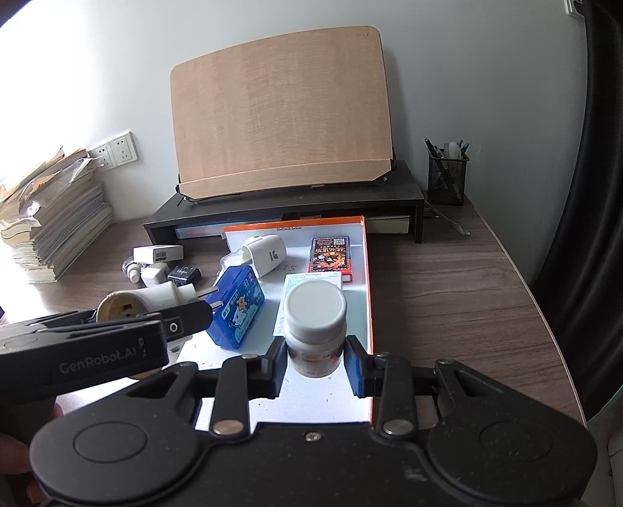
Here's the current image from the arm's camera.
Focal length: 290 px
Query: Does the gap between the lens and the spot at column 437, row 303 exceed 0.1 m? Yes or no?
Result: yes
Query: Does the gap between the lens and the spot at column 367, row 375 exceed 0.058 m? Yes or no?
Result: yes
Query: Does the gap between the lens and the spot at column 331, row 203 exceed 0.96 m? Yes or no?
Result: no
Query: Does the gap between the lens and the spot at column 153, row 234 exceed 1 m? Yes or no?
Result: no
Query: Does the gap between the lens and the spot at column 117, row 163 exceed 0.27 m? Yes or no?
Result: yes
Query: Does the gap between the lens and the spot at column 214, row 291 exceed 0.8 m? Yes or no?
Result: no
